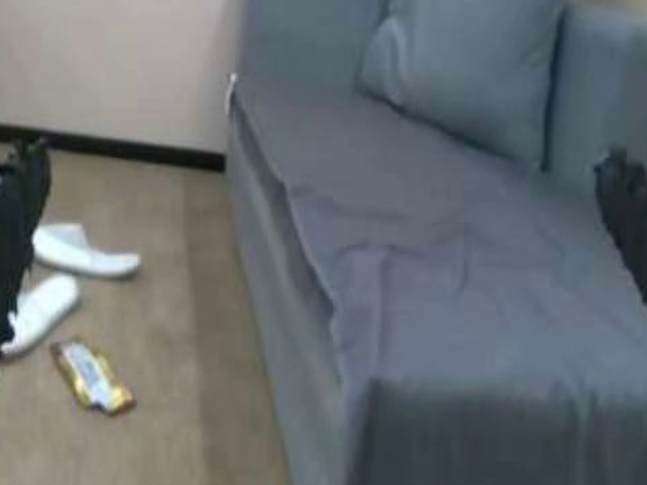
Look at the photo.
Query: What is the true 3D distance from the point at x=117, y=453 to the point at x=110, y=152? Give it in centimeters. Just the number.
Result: 119.0
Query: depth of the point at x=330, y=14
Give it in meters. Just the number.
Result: 1.935
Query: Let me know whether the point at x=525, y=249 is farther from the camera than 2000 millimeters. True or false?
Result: False
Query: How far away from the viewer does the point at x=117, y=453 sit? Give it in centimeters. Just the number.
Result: 98.9
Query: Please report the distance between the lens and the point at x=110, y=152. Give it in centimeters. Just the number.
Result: 202.9
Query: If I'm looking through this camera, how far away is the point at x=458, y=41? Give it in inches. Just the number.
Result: 63.3
